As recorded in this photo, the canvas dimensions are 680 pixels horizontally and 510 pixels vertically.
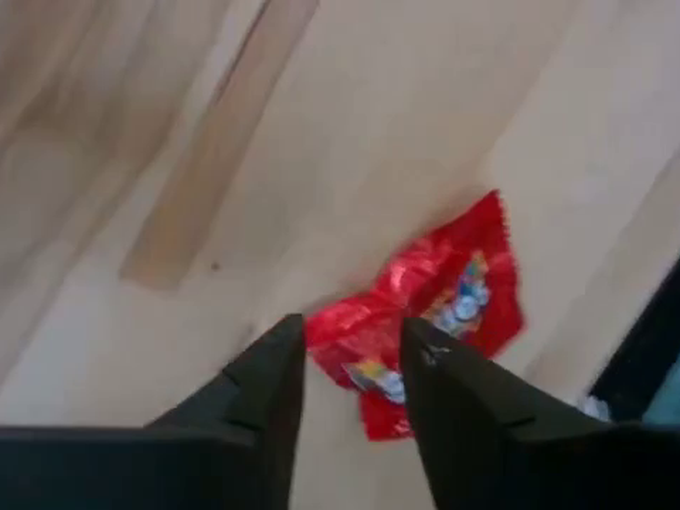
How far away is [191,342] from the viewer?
0.135m

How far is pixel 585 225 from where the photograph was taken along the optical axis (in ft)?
0.656

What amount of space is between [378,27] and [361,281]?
7.7cm

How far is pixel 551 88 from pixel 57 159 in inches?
6.20

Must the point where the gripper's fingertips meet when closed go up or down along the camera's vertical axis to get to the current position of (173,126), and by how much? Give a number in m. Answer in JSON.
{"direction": "up", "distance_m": 0.052}

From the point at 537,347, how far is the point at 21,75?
8.52 inches

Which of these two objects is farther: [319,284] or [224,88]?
[319,284]

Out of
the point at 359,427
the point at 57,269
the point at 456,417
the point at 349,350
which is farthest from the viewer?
the point at 359,427

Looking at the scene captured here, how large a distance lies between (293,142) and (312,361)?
0.243 feet

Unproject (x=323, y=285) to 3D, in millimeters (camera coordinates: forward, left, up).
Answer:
(149, 5, -10)

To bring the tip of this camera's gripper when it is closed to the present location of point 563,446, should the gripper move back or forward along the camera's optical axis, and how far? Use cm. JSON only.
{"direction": "back", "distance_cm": 6.0}

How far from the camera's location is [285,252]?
139 millimetres

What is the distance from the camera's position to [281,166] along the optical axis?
0.129 m

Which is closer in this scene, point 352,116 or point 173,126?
point 173,126

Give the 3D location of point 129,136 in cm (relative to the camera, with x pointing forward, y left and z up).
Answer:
(10.9, 5.1, 2.9)

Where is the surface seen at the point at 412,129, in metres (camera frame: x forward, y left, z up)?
(0.145, -0.023, 0.039)

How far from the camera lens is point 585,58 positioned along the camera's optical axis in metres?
0.168

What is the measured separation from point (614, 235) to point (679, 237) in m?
0.052

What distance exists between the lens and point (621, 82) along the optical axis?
7.08 inches

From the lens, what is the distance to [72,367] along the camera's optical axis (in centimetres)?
12.1

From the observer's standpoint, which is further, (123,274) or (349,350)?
(349,350)

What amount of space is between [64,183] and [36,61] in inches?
1.06

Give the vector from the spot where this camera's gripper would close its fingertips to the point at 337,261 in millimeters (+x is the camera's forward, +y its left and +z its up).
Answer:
(39, 5, 18)

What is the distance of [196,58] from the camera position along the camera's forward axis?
4.32 inches

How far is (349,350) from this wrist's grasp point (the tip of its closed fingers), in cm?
4.6

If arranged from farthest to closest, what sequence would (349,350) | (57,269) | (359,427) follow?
1. (359,427)
2. (349,350)
3. (57,269)

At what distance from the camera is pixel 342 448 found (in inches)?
7.08
